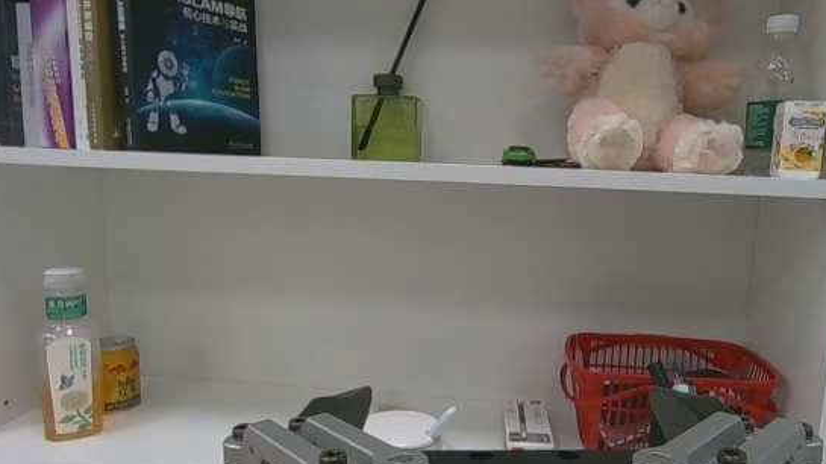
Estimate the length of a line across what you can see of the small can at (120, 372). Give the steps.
True span ≈ 9.8 cm
Endpoints: (118, 335), (123, 408)
Span in pixels = sqrt((123 - 118)^2 + (408 - 335)^2) = 73 px
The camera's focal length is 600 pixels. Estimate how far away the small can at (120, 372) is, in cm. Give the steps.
Distance from the camera = focal length * true span / span in pixels = 600 * 9.8 / 73 = 80.5 cm
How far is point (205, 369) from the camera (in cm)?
88.8
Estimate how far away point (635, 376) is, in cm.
64.7
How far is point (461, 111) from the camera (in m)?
0.80
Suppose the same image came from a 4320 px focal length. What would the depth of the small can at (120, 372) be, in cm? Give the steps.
Distance from the camera = focal length * true span / span in pixels = 4320 * 9.8 / 73 = 579.9 cm
